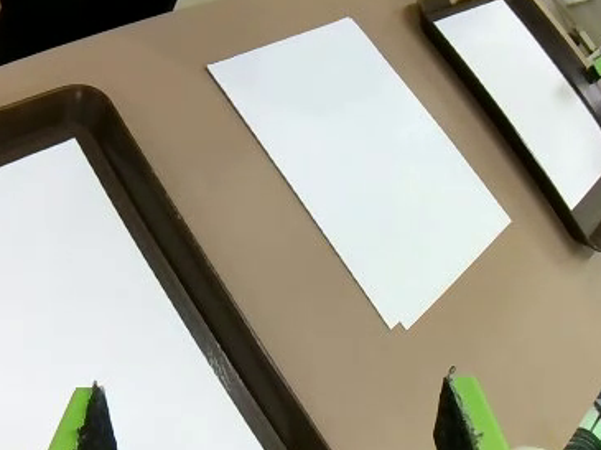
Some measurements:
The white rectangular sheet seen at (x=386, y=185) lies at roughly 57.5 centimeters from the camera.
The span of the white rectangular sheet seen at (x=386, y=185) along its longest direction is 29.9 centimeters.
